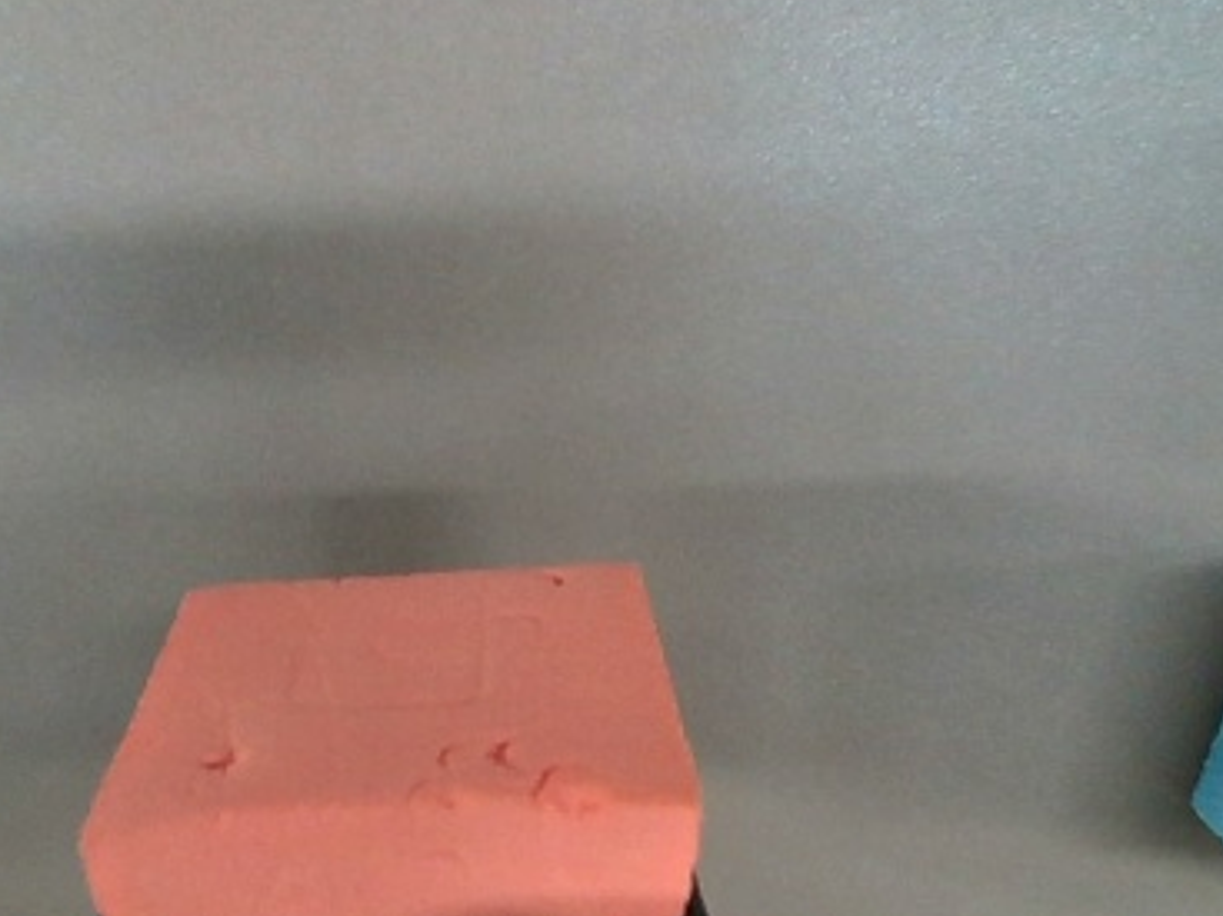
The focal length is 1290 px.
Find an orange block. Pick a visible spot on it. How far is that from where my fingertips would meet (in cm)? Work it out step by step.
Where the fingertips would meet: pixel (411, 907), depth ≈ 16.4 cm
Orange block: pixel (391, 841), depth ≈ 12.6 cm
Ahead = object depth - fingertip depth = 12.6 - 16.4 = -3.8 cm
Right of the fingertips ≈ 0.1 cm
Down from the fingertips ≈ -2.0 cm
Straight-line distance = √(ahead² + right² + down²) = √((-3.8)² + 0.1² + (-2.0)²) = 4.3 cm
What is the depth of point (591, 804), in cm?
12.5
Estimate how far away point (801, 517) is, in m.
0.26
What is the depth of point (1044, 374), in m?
0.25
